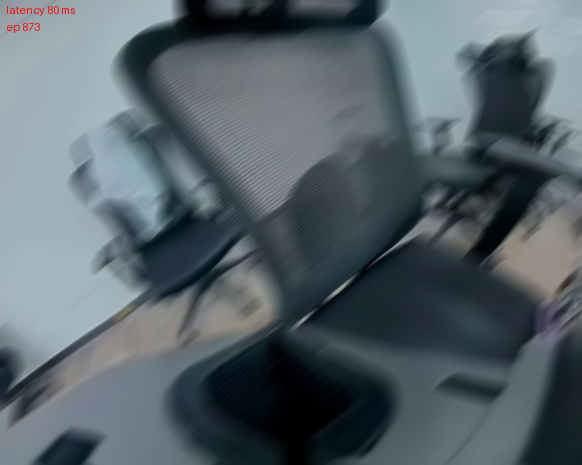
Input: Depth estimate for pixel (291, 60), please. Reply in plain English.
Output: 22.1 centimeters, roughly.
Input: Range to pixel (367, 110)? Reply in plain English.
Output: I'd say 29.3 centimeters.
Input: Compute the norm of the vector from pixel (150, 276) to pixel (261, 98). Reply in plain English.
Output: I'd say 79.4 centimeters.
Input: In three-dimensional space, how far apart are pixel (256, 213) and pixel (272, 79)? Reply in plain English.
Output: About 18.9 centimeters apart.
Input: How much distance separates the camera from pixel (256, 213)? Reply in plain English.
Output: It's roughly 23.8 centimeters from the lens.
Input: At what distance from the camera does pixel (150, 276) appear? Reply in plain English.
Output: It's roughly 65.4 centimeters from the lens.
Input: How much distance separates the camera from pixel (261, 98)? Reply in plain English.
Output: Pixel (261, 98) sits about 21.5 centimeters away.
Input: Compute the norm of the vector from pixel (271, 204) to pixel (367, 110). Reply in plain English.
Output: Roughly 24.9 centimeters.
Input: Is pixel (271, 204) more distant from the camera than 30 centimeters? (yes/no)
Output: No
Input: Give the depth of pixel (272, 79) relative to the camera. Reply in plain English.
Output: 21.6 centimeters from the camera.
